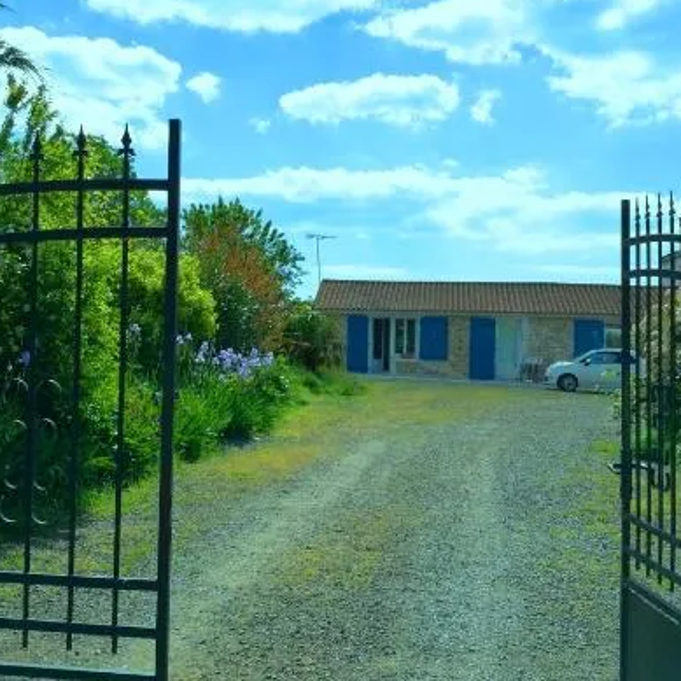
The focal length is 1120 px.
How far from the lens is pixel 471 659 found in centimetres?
668

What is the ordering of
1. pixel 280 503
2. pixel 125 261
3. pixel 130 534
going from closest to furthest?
1. pixel 125 261
2. pixel 130 534
3. pixel 280 503

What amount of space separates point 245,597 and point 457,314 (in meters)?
37.8

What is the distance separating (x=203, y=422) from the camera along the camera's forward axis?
1580cm

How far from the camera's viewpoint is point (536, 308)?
45.0 m

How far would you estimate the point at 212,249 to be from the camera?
24.8 metres

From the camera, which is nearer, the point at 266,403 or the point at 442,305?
the point at 266,403

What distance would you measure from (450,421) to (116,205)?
1040 centimetres

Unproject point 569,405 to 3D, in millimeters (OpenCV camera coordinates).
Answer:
(5818, 1639, 28706)

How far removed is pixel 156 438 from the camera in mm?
13294

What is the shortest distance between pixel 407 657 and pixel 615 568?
316 cm

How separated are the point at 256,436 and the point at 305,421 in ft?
11.3

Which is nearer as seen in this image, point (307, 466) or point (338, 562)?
point (338, 562)

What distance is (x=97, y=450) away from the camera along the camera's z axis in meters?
12.1

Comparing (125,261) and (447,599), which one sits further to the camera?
(447,599)

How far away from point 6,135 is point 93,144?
4.84m

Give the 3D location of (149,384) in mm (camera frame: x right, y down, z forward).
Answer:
(-2582, 591, 15177)

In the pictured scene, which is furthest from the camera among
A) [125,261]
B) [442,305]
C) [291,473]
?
[442,305]

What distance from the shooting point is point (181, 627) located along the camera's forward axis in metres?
7.27

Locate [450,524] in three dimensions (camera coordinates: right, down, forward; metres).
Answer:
(1.09, 1.81, 11.16)

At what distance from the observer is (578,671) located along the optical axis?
650 centimetres

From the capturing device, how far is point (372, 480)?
1398 centimetres

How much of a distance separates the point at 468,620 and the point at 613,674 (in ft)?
4.26
